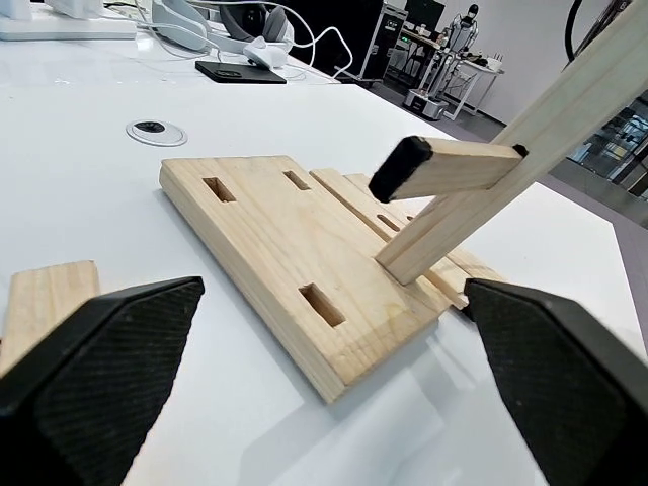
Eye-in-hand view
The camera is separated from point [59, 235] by 20.7 centimeters.
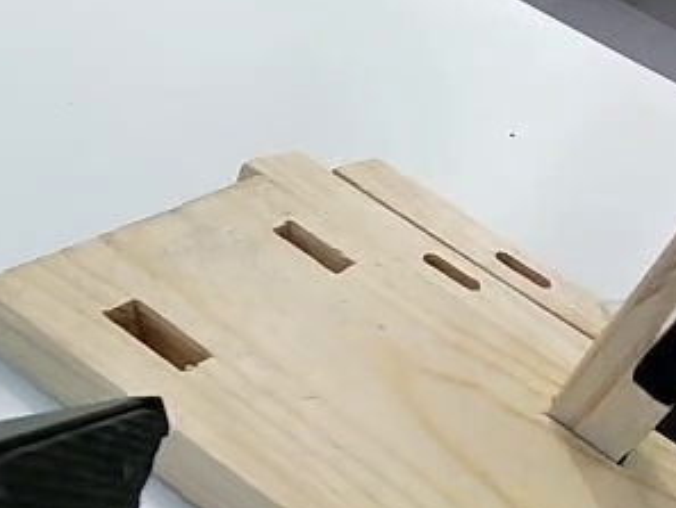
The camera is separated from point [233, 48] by 49.5 centimeters.
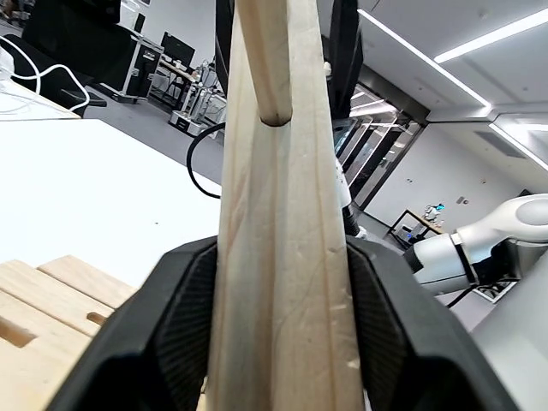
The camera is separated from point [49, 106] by 60.9 centimeters.
